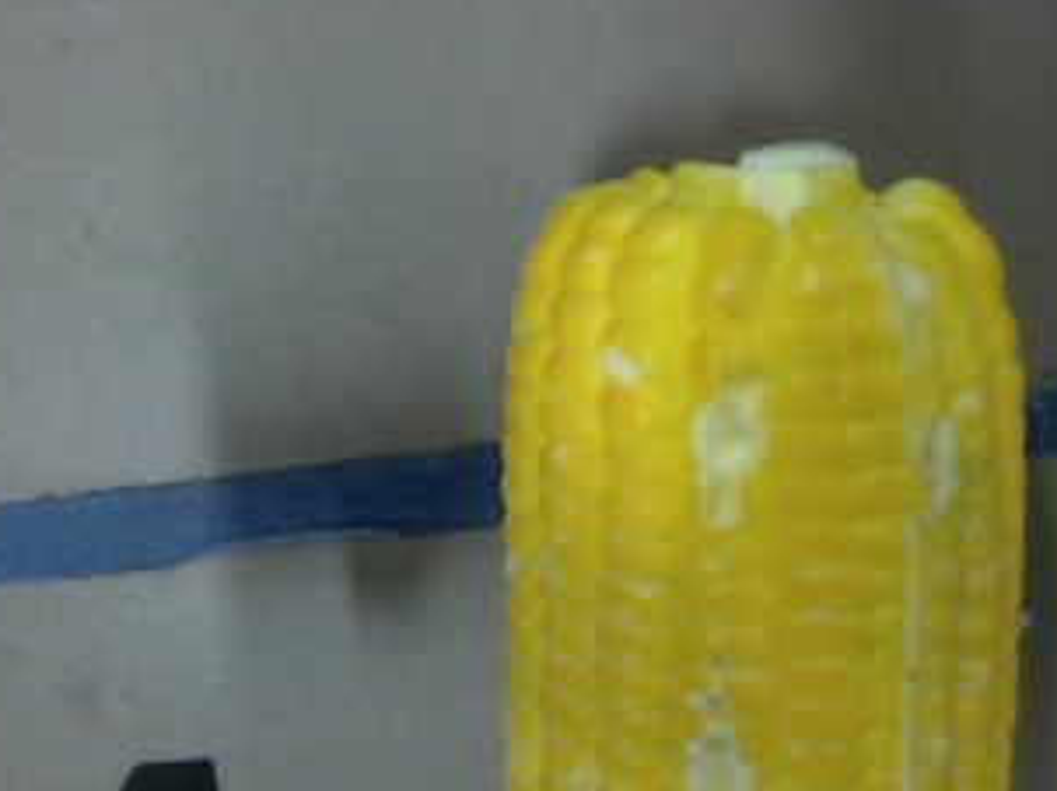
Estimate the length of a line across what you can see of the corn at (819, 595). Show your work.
Real size ≈ 4.9 cm
Edge pixels: (509, 595), (1020, 595)
Size in pixels = 1020 - 509 = 511 px
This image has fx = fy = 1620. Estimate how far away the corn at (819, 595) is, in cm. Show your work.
Depth = focal length * real size / size in pixels = 1620 * 4.9 / 511 = 15.5 cm
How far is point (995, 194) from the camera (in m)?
0.188
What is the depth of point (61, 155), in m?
0.191
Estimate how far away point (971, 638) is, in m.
0.148
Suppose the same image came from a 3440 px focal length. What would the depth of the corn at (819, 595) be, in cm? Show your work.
Depth = focal length * real size / size in pixels = 3440 * 4.9 / 511 = 33.0 cm
